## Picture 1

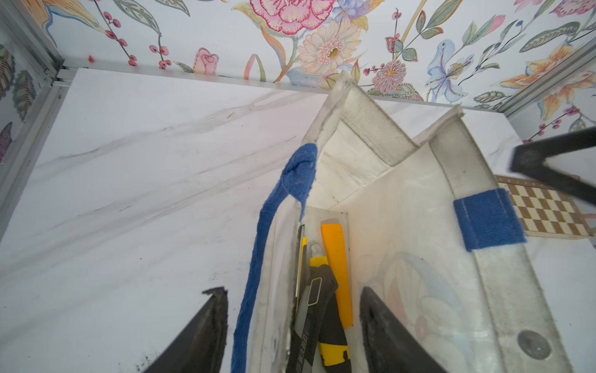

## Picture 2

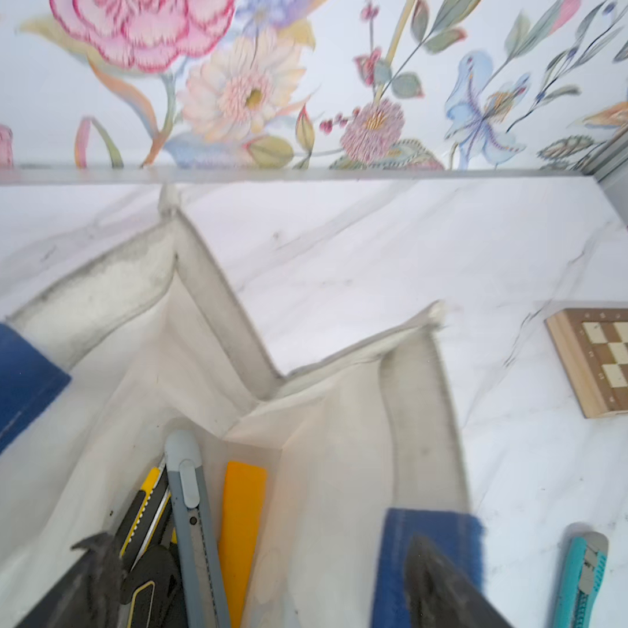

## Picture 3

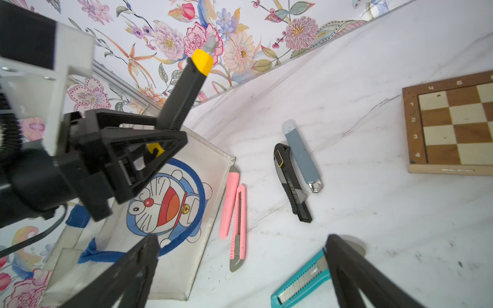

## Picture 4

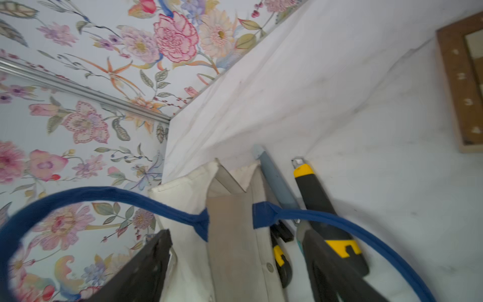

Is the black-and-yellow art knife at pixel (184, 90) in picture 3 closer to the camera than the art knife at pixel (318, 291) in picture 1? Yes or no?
Yes.
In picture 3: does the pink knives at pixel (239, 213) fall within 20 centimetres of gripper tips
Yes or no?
No.
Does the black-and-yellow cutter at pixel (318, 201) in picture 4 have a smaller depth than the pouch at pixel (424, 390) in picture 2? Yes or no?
No.
